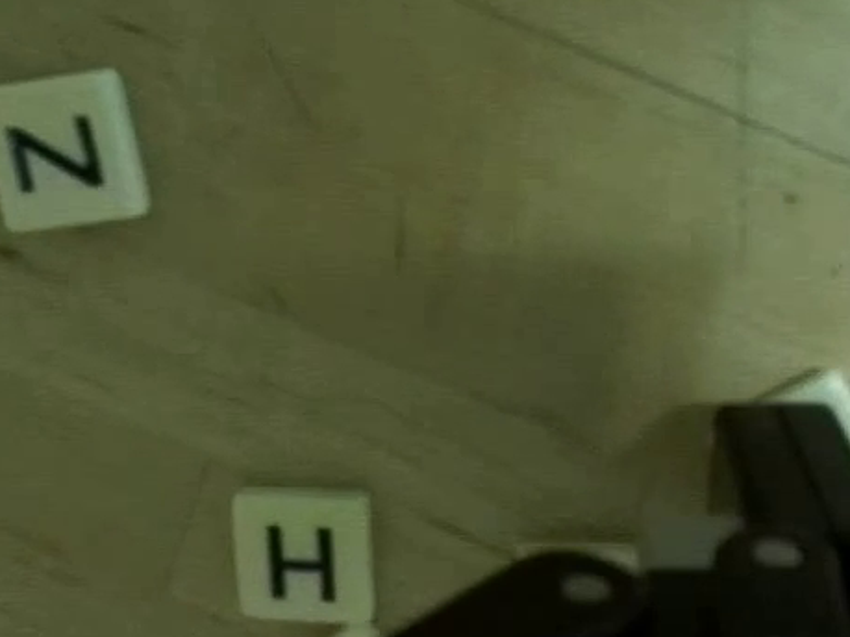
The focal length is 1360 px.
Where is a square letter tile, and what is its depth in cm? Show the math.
Pixel: (56, 124)
Edges: (50, 77), (72, 224)
Size in pixels = √((72 − 50)² + (224 − 77)²) = 149 px
True size ≈ 1.8 cm
Depth = focal length × true size / size in pixels = 1360 × 1.8 / 149 = 16.4 cm
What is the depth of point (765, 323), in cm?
17.1
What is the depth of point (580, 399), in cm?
17.8
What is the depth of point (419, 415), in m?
0.181
